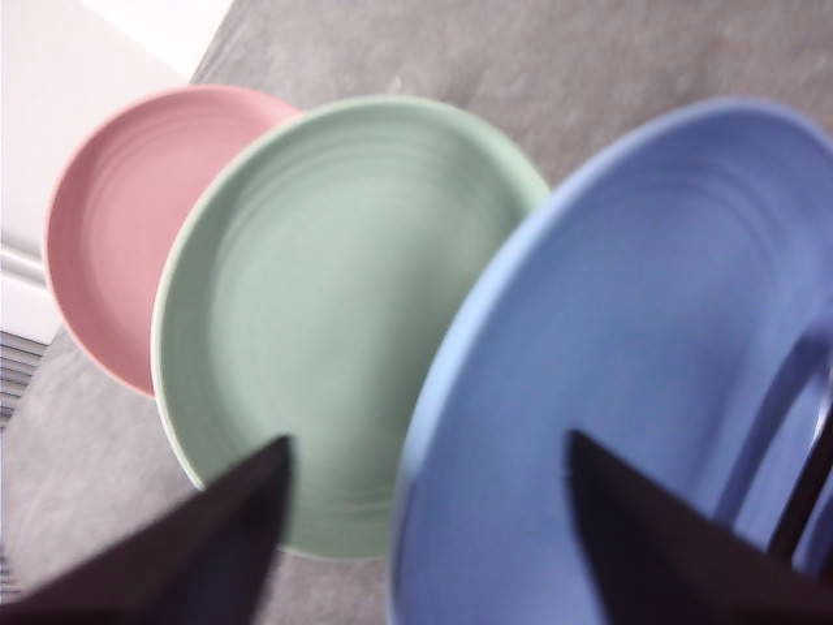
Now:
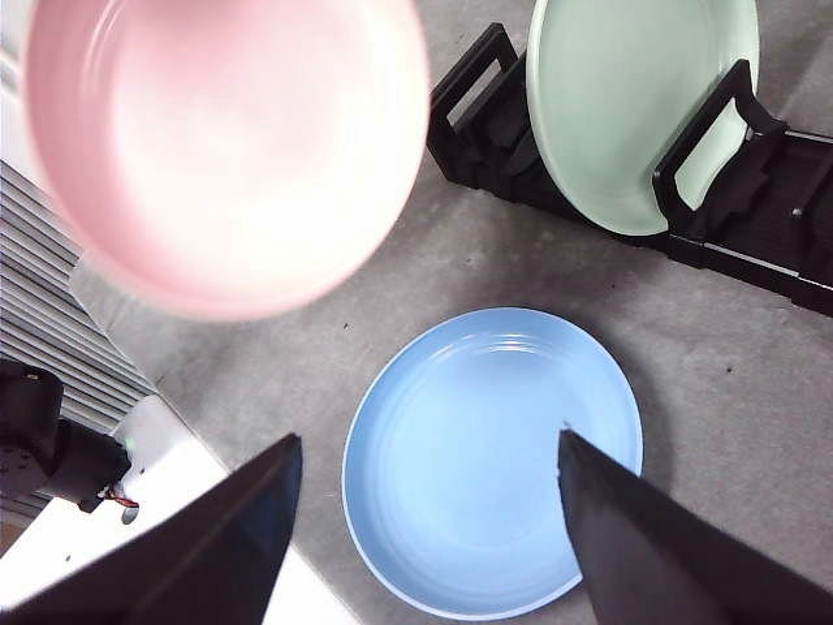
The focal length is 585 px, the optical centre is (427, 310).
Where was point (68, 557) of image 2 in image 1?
out of view
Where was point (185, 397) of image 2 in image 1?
out of view
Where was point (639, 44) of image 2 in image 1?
[384, 292]
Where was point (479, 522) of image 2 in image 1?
out of view
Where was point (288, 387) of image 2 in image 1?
out of view
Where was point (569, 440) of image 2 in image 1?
on the gripper
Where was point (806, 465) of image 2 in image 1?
out of view
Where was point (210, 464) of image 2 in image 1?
out of view
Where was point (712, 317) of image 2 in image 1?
out of view
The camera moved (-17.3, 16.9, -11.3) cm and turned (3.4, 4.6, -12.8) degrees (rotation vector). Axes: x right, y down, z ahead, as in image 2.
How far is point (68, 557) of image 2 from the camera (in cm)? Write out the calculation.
Same point in image 1: out of view, so can't triangulate
Depth: about 51.8 cm
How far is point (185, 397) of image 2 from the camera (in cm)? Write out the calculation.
Same point in image 1: out of view, so can't triangulate
Depth: about 55.7 cm
